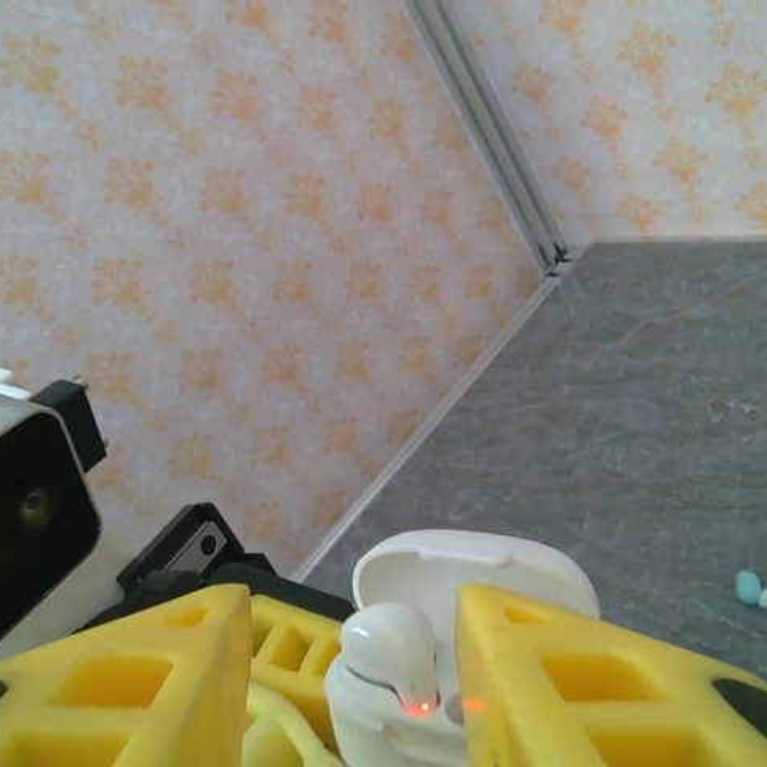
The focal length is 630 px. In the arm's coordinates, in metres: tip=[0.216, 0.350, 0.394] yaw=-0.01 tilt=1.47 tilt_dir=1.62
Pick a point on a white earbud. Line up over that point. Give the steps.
White earbud: pixel (387, 638)
Where the gripper would land: (408, 665)
Error right in the picture ≈ -0.003 m
Error up in the picture ≈ 0.005 m
Picture right, in the arm's axes = (cos(yaw), sin(yaw)) = (cos(-0.01), sin(-0.01)) = (1.000, -0.010)
Picture up, in the arm's axes = (-sin(yaw), cos(yaw)) = (0.010, 1.000)
Move = error right * picture right + error up * picture up = -0.003 * (1.000, -0.010) + 0.005 * (0.010, 1.000) = (-0.003, 0.005) m
Goal = tip + move = (0.216, 0.350) + (-0.003, 0.005) = (0.213, 0.355) m
Distance to move = sqrt((-0.003)^2 + 0.005^2) = 0.006 m
Already lined up (within 0.02 m)? 0.006 < 0.02, so yes
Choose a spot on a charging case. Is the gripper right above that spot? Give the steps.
Charging case: pixel (419, 568)
Where the gripper would land: (408, 665)
Error right in the picture ≈ 0.003 m
Error up in the picture ≈ 0.020 m
Picture right, in the arm's axes = (cos(yaw), sin(yaw)) = (cos(-0.01), sin(-0.01)) = (1.000, -0.010)
Picture up, in the arm's axes = (-sin(yaw), cos(yaw)) = (0.010, 1.000)
Move = error right * picture right + error up * picture up = 0.003 * (1.000, -0.010) + 0.020 * (0.010, 1.000) = (0.003, 0.020) m
Goal = tip + move = (0.216, 0.350) + (0.003, 0.020) = (0.219, 0.370) m
Distance to move = sqrt(0.003^2 + 0.020^2) = 0.02022 m
Lined up (within 0.02 m)? 0.02022 >= 0.02, so no
